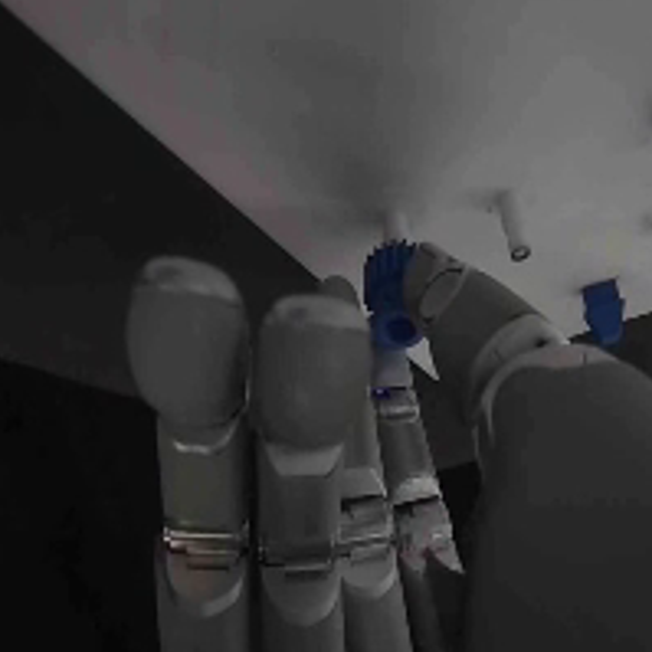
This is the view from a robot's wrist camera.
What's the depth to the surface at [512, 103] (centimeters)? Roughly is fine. 11 centimeters
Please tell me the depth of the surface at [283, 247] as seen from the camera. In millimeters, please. 153 millimeters
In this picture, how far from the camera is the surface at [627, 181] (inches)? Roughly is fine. 5 inches
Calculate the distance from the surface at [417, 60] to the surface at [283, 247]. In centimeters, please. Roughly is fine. 7 centimeters
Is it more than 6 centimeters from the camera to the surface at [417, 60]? Yes
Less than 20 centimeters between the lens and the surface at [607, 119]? Yes
